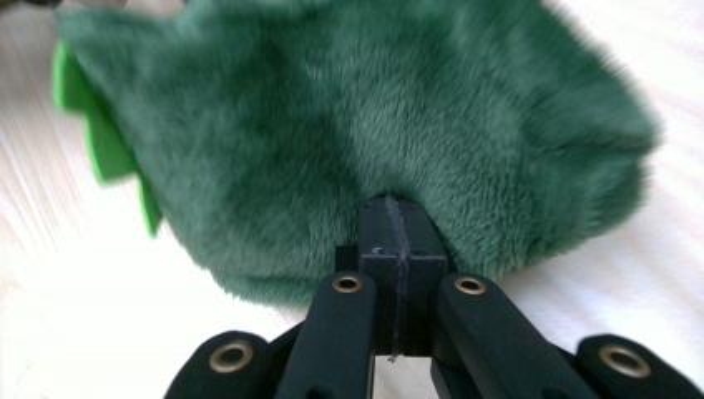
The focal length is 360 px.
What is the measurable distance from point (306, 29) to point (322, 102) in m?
0.018

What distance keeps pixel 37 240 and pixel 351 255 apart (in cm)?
14.6

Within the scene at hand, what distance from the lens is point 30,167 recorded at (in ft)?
0.555

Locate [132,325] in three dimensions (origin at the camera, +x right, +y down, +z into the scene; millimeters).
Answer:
(-78, 45, 128)

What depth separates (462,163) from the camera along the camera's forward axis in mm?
86

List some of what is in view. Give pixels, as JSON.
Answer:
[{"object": "toy", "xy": [357, 107]}]

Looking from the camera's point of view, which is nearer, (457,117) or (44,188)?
(457,117)

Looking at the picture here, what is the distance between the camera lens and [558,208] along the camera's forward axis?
84 mm

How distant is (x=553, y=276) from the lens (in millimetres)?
118

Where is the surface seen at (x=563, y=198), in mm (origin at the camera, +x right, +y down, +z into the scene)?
(49, 0, 83)

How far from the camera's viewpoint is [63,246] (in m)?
0.146

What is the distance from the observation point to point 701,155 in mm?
130

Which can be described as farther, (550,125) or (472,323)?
(550,125)

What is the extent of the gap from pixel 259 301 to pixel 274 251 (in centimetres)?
1.8

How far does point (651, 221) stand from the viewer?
122 millimetres

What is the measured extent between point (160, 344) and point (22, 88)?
175 millimetres

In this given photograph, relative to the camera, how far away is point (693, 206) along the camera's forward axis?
122 millimetres

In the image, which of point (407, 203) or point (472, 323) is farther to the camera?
point (407, 203)
